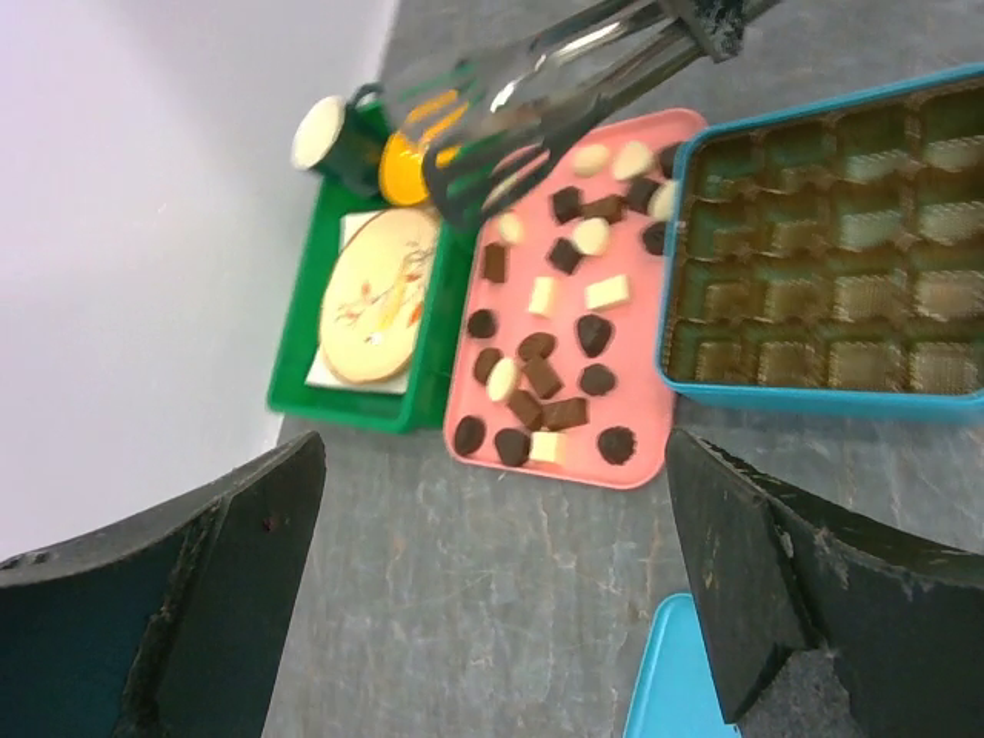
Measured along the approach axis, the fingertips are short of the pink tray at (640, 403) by 19.0 cm.
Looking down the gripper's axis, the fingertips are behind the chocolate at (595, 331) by 25.0 cm.
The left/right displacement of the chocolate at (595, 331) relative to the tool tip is 7.7 cm to the right.
